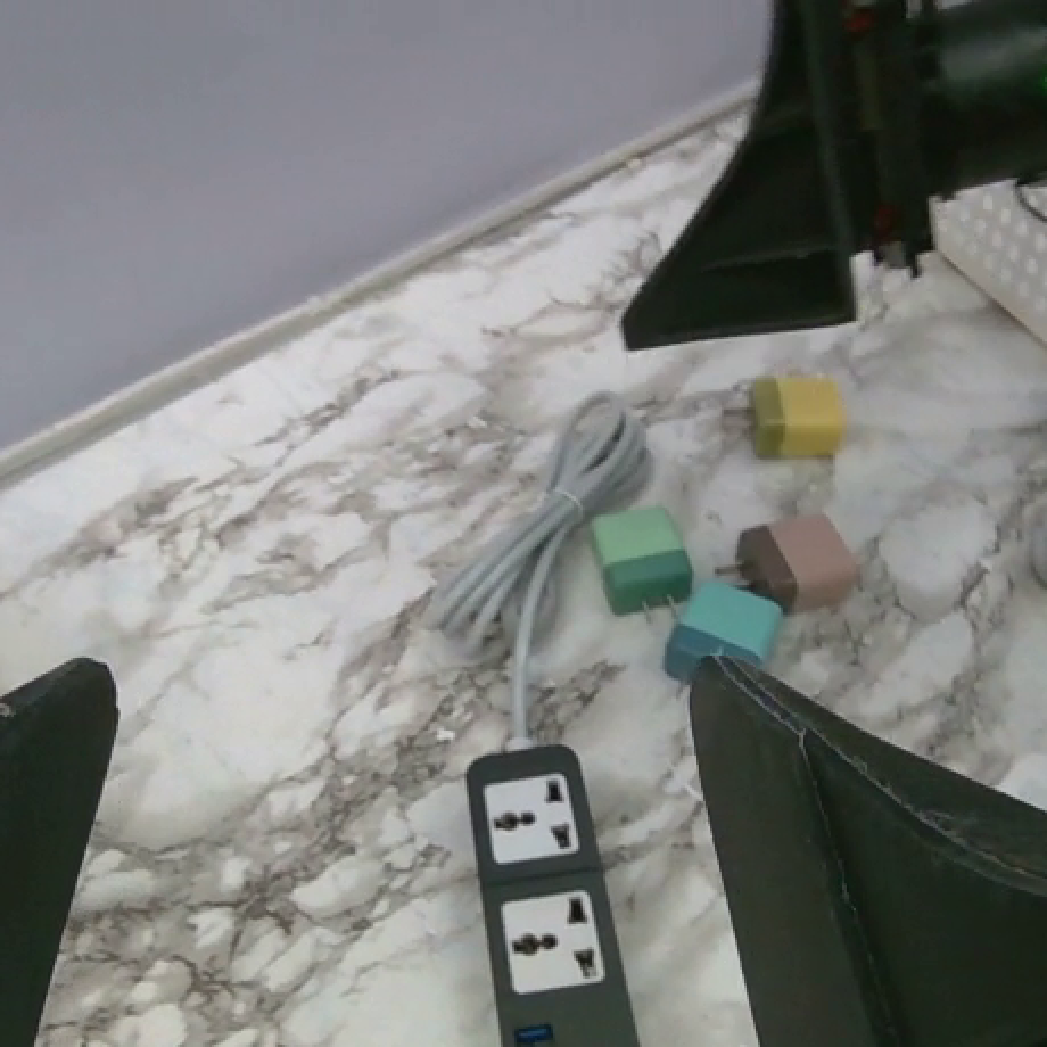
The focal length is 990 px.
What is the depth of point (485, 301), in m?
0.656
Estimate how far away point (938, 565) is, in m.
0.487
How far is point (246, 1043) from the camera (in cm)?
38.8
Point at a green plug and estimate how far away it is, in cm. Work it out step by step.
Position in the image: (636, 536)
Endpoints: (630, 510), (655, 605)
Apparent span = √((655 − 630)² + (605 − 510)²) = 98 px
Actual span ≈ 4.9 cm
Depth = focal length × actual span ÷ apparent span = 990 × 4.9 ÷ 98 = 49.5 cm
